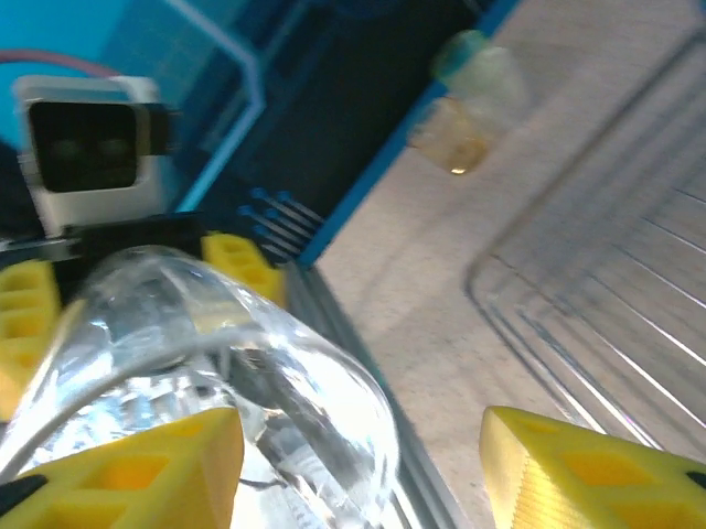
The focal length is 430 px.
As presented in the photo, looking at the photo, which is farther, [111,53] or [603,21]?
[111,53]

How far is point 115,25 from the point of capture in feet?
1.78

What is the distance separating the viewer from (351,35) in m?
0.65

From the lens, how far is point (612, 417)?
0.32m

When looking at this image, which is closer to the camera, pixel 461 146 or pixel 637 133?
pixel 637 133

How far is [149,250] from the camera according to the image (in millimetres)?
200

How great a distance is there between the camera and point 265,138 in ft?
2.23

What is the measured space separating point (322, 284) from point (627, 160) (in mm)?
439

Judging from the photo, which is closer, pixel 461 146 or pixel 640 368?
pixel 640 368

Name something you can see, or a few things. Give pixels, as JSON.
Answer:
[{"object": "clear cup", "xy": [221, 353]}]

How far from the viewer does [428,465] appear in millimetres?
411

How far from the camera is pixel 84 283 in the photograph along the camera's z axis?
0.640 feet

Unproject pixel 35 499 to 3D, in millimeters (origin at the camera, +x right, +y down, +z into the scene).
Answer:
(-43, 31, 58)

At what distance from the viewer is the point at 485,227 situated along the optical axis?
1.610 feet

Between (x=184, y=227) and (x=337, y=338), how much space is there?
40.6cm

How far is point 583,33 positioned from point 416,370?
17.54 inches

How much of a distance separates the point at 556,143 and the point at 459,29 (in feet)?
1.15

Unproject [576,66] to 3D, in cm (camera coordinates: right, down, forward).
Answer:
(25.7, -23.5, 49.5)
